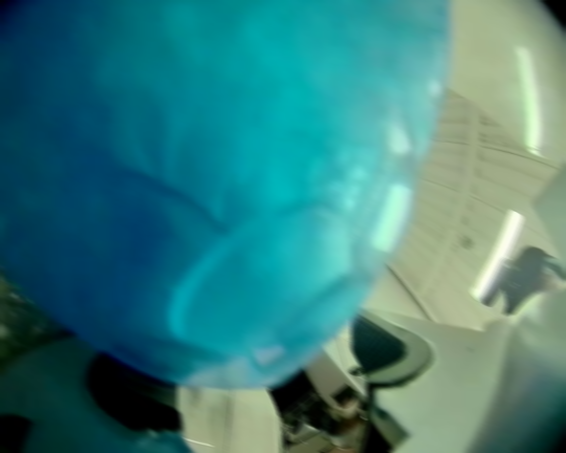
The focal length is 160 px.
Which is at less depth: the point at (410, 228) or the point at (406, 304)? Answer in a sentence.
Pretty sure it's the point at (406, 304).
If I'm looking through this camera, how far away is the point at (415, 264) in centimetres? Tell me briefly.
267 cm from the camera.
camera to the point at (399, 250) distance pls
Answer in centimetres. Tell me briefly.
Somewhere near 315 cm.
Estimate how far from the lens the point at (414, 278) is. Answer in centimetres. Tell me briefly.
Approximately 266 cm.
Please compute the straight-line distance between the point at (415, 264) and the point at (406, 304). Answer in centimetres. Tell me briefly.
About 80 cm.
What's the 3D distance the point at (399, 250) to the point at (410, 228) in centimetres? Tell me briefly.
About 57 cm apart.
